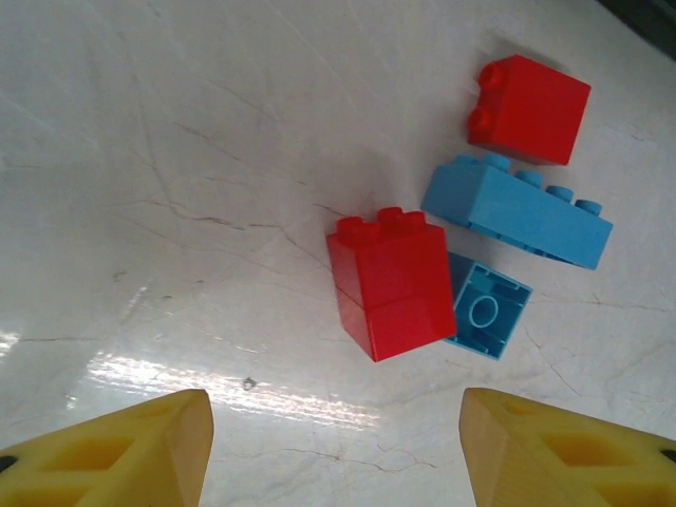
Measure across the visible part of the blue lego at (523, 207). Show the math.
Physical span ≈ 6.9 cm
Edge pixels: (434, 173), (606, 239)
Span in the image = √((606 - 434)² + (239 - 173)²) = 184 px
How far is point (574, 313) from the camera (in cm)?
20.2
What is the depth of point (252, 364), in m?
0.156
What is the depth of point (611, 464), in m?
0.064
